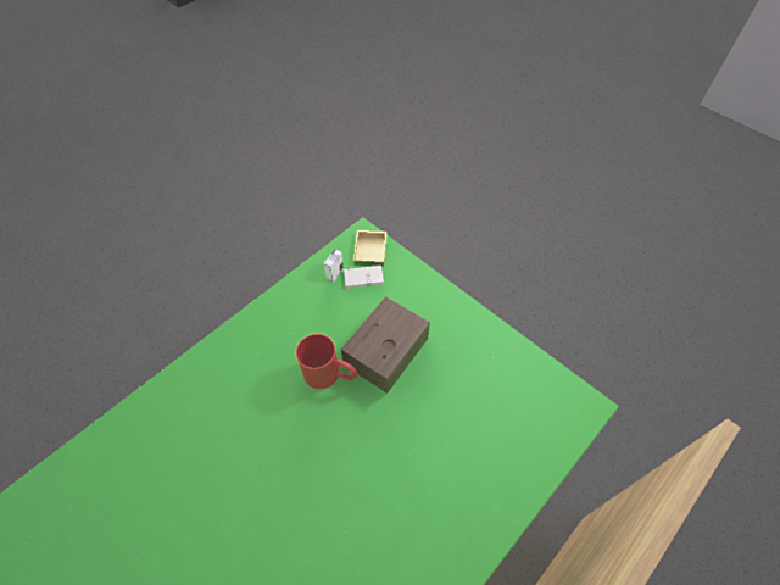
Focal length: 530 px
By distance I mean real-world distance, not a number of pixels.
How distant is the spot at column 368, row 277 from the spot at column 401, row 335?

192 mm.

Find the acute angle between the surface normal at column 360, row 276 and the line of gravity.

0 deg.

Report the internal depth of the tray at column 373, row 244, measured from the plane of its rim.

18 mm.

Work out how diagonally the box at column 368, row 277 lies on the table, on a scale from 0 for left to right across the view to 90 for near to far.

8 deg.

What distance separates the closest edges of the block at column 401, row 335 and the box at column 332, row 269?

136 mm.

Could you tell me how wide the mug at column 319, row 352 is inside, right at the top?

66 mm.

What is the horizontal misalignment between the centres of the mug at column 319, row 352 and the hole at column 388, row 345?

132 mm.

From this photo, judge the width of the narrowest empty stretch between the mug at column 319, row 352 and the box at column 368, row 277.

162 mm.

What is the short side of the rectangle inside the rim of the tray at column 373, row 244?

61 mm.

